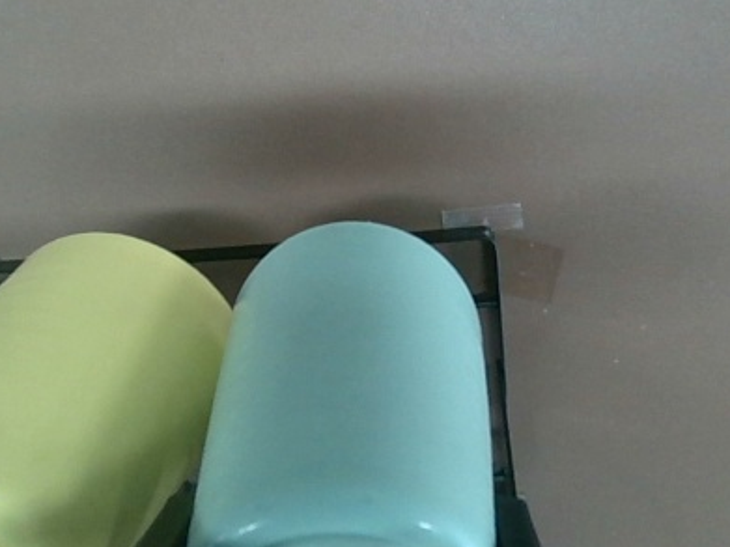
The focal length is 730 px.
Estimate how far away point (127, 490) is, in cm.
15.2
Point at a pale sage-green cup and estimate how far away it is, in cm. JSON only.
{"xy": [342, 463], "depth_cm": 12.4}
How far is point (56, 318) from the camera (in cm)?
16.4
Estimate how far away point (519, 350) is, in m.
0.293
